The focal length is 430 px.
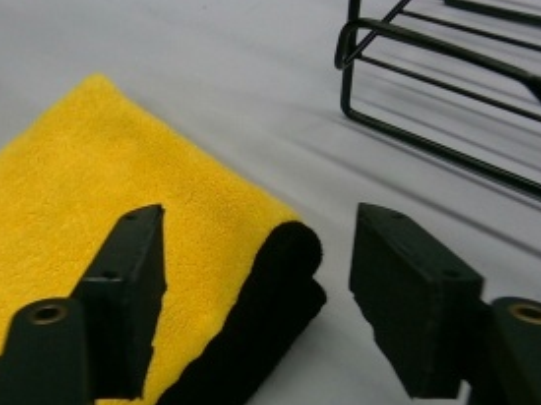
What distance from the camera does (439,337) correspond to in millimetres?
67

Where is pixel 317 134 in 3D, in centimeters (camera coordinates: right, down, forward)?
(2.0, -3.0, 19.6)

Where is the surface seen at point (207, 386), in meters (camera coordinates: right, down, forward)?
(-0.019, 0.056, 0.128)

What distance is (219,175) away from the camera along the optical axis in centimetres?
17.2

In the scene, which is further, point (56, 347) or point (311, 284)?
point (311, 284)

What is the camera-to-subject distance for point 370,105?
0.672ft

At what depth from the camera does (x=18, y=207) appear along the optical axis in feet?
0.567

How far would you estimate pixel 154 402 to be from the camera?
4.96 inches

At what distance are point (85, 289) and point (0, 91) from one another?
217 mm

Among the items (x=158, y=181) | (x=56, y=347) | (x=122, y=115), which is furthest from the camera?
(x=122, y=115)

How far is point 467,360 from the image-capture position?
0.069 meters

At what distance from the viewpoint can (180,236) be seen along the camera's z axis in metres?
0.160

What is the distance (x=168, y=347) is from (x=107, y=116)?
116 mm

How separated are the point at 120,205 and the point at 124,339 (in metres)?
0.112

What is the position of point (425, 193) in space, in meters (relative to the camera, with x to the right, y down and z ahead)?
(0.060, -0.003, 0.175)

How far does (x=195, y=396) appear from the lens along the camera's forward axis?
0.127 metres

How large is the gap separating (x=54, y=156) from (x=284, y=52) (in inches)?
5.12

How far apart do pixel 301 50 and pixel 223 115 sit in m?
0.061

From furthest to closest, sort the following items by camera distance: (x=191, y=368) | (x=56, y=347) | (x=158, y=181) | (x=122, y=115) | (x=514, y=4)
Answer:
(x=514, y=4), (x=122, y=115), (x=158, y=181), (x=191, y=368), (x=56, y=347)

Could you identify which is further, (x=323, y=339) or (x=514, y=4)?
(x=514, y=4)

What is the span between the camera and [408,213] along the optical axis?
170 mm

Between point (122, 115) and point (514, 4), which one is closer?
point (122, 115)

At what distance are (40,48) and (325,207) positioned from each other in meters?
0.207
